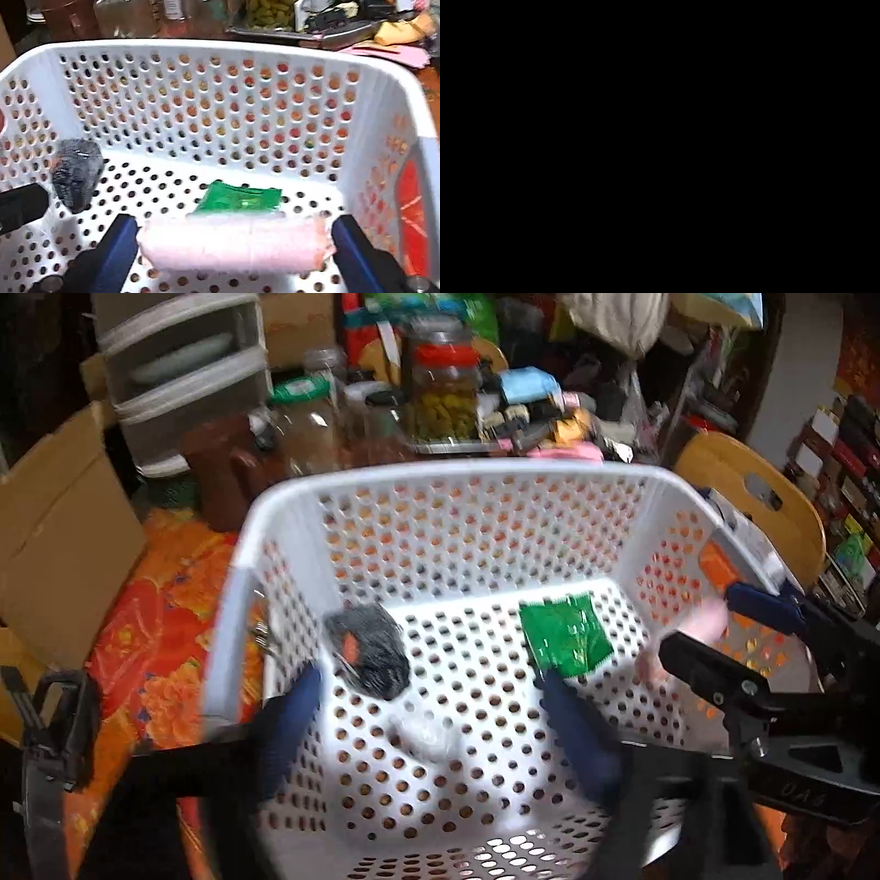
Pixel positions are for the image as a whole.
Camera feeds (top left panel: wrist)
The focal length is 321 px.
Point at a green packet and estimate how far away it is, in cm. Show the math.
Position in the image: (240, 198)
Opposite edges: (202, 196), (282, 196)
Size in the image = 282 − 202 = 80 px
Actual size ≈ 6.3 cm
Depth = focal length × actual size / size in the image = 321 × 6.3 / 80 = 25.3 cm
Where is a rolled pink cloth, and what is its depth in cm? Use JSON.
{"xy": [232, 244], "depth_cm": 11.0}
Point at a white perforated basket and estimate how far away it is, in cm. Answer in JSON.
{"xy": [217, 50], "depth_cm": 21.0}
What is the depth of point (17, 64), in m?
0.22
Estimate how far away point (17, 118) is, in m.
0.23
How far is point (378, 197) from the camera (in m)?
0.18
